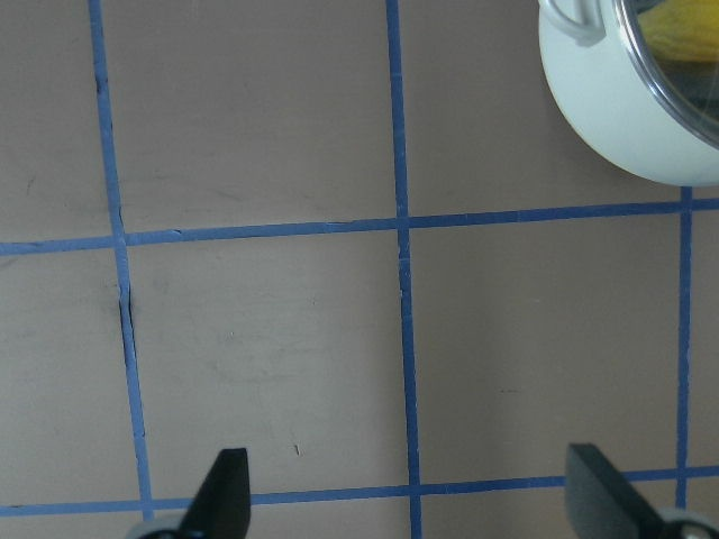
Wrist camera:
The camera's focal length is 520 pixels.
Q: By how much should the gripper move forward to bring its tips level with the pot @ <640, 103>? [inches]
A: 6.5 in
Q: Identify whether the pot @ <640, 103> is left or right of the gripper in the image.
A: Right
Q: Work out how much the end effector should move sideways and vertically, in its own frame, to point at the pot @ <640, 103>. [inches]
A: Right: 6.1 in; up: 5.6 in
